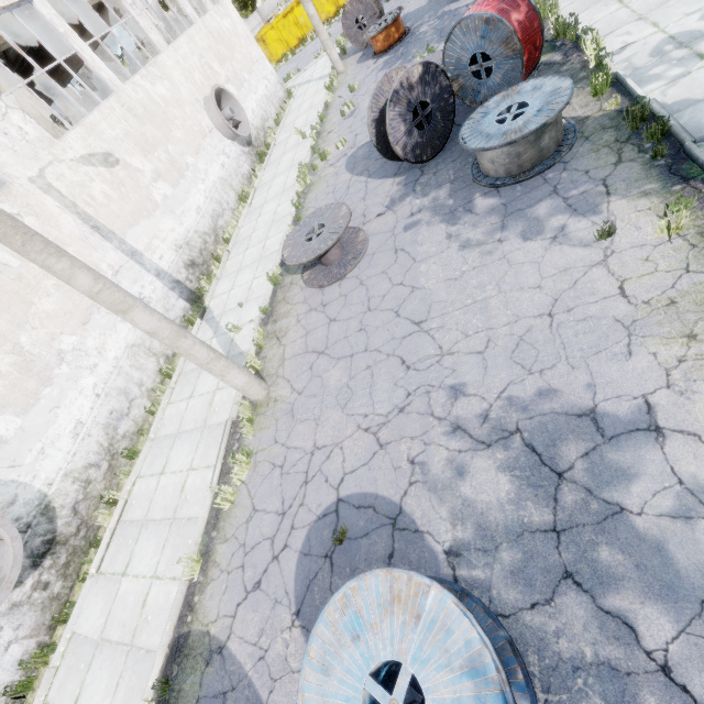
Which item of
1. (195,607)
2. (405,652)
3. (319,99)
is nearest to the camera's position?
(405,652)

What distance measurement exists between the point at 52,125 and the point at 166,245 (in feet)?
20.9

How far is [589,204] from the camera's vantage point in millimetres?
5895

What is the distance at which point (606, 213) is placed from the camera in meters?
5.61

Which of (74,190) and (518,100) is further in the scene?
(74,190)

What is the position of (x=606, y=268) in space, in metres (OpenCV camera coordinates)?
(3.70, -1.21, 5.12)

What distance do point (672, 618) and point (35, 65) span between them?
17.1 metres

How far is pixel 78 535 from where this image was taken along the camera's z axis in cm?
797

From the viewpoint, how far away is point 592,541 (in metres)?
3.62

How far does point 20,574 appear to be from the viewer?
23.0ft

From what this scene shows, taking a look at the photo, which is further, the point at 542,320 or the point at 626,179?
the point at 626,179

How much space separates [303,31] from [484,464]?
4030cm

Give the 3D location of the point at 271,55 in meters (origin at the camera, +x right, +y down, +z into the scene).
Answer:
(-7.49, -27.48, 32.62)

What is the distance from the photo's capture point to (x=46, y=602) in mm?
7250

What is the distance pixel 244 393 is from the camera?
7492 mm

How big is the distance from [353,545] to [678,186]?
7054 mm

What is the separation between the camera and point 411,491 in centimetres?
489

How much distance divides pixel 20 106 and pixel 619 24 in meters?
18.1

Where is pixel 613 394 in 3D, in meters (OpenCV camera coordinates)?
(3.14, 0.51, 4.23)

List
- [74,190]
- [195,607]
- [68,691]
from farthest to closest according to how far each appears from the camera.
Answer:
[74,190] → [68,691] → [195,607]

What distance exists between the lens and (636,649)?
3094mm

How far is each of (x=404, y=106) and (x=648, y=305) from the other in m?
6.88
